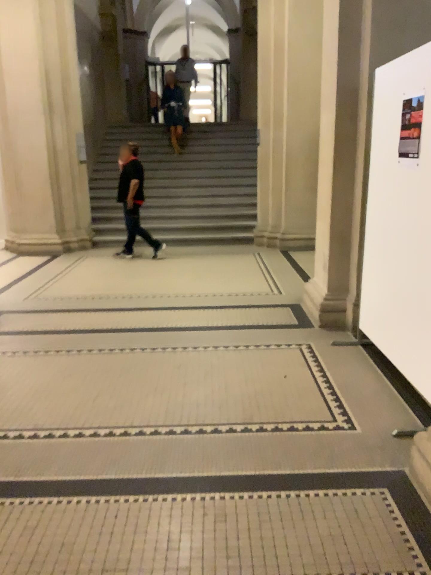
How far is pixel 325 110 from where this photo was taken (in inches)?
150

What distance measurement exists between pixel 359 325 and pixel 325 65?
203cm

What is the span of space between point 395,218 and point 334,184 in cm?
113

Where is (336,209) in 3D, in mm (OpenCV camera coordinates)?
(995, -589, 3908)

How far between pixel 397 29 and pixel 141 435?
321 cm

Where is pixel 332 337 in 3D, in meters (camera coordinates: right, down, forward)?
(0.93, 0.44, 3.80)

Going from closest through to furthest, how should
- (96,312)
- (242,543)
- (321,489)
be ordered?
(242,543), (321,489), (96,312)

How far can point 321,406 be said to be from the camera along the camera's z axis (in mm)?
2748

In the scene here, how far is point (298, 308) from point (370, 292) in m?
1.26

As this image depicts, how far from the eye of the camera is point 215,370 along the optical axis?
10.8 feet

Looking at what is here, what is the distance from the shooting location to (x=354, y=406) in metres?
2.73

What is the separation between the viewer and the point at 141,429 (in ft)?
8.39

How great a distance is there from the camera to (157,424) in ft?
8.53

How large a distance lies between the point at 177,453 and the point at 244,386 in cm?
81

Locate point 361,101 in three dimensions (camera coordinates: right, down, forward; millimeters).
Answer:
(1074, -1316, 3506)

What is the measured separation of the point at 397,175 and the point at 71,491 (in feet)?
7.81

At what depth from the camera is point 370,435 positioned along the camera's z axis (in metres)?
2.45

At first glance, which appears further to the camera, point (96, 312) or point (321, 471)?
point (96, 312)

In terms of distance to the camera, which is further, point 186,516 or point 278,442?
point 278,442

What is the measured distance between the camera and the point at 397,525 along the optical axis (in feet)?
6.06

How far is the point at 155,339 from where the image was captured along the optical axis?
3875 millimetres

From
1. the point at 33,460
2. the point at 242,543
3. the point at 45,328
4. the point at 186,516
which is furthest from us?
the point at 45,328

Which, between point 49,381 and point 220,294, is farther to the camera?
point 220,294
